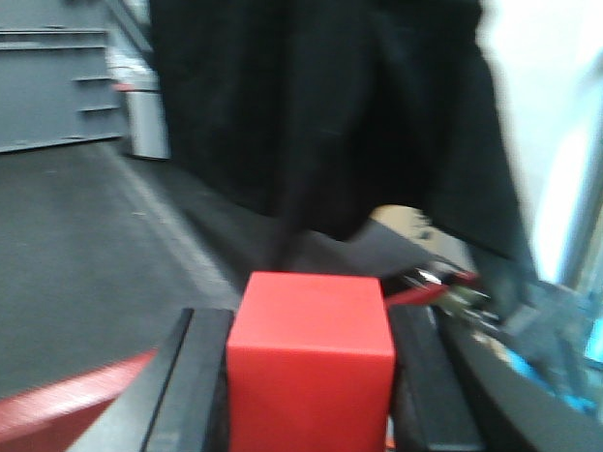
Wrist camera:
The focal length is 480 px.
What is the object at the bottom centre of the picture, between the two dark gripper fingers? It is a red block with a smooth surface.
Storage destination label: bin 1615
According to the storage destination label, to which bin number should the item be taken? The item should be taken to bin 1615.
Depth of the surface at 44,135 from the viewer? 41.6 in
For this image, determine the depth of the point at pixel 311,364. 3.5 in
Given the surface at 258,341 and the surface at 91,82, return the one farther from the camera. the surface at 91,82
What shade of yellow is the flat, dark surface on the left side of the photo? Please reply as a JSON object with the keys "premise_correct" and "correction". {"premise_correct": false, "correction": "The flat surface on the left side is dark grey, not yellow."}
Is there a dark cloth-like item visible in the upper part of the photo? Yes, there is.
